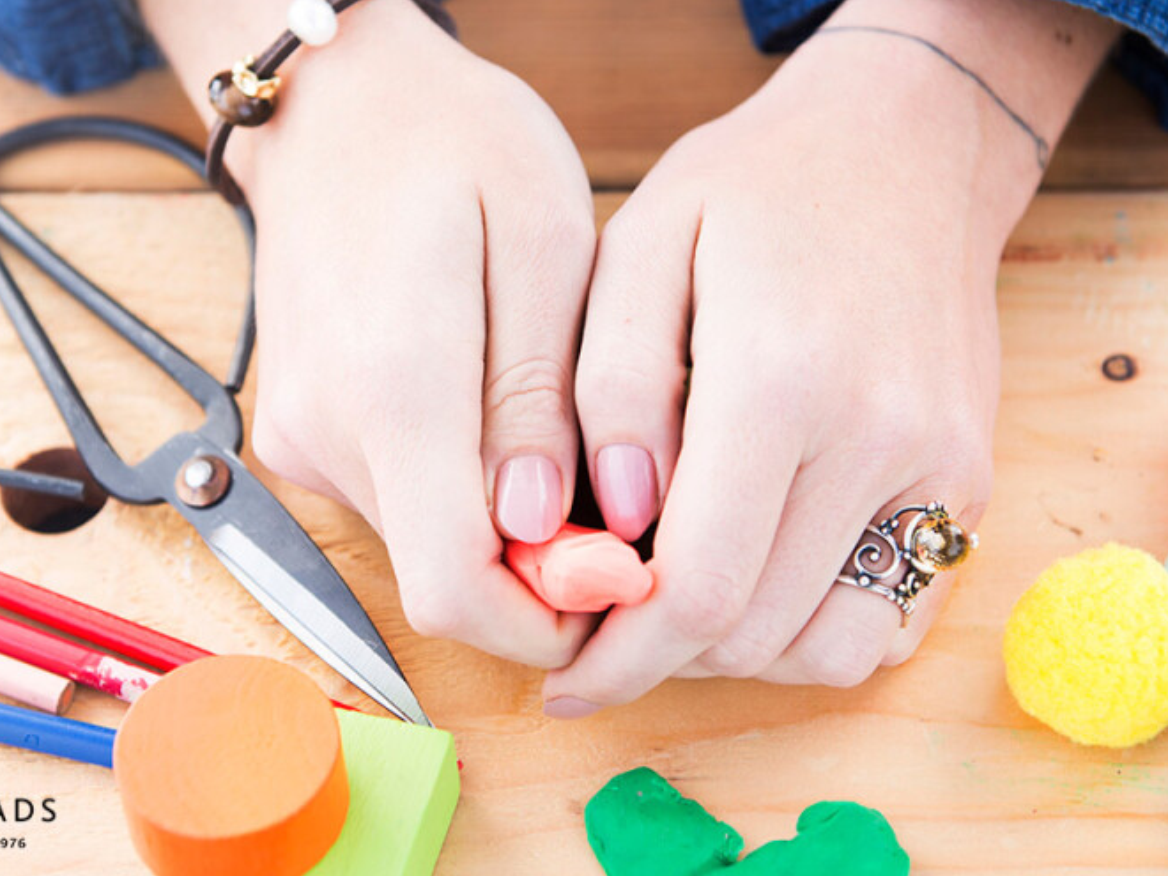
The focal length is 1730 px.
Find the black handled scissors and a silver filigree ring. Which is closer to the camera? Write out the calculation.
Black handled scissors: pixel (172, 462), depth ≈ 39.9 cm
Silver filigree ring: pixel (906, 554), depth ≈ 36.2 cm
Compare the depths: 36.2 < 39.9
Answer: silver filigree ring
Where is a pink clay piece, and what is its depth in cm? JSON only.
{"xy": [581, 570], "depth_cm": 33.3}
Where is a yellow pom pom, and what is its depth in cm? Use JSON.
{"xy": [1105, 646], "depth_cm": 34.9}
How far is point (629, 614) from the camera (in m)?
0.345
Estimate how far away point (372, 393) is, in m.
0.343
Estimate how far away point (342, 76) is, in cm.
38.6
